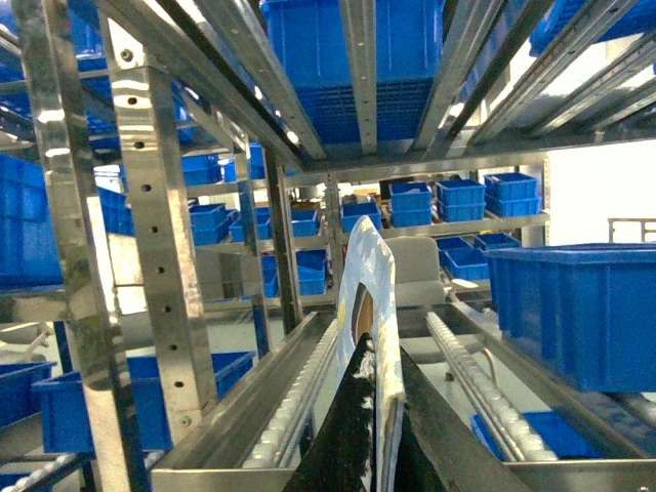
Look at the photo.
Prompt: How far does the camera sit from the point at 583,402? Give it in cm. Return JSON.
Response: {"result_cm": 49.5}

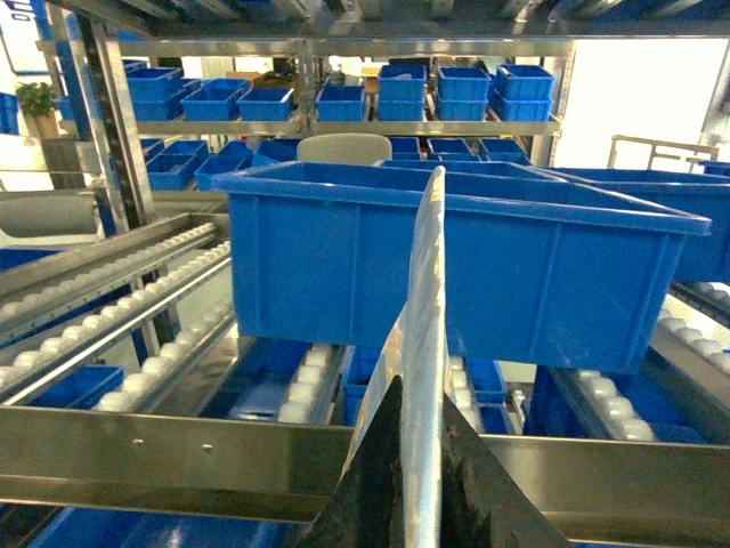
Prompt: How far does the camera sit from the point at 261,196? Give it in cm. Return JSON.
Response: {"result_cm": 46.4}

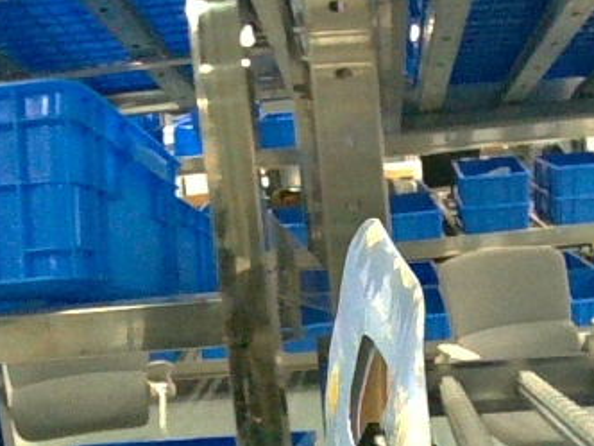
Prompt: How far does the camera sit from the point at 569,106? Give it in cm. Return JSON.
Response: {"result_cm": 124.5}

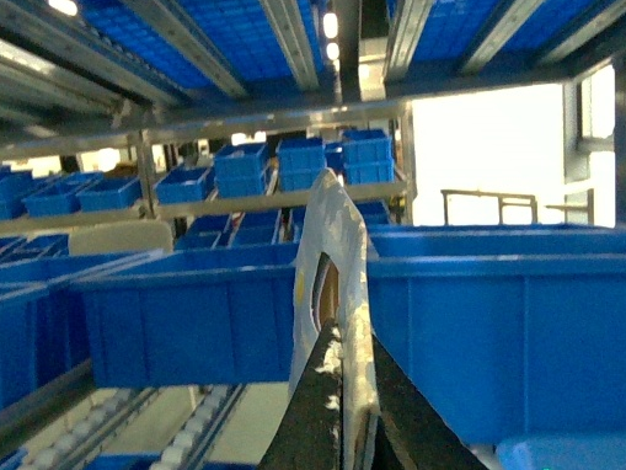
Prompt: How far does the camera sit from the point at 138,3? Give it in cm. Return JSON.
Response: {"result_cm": 55.7}

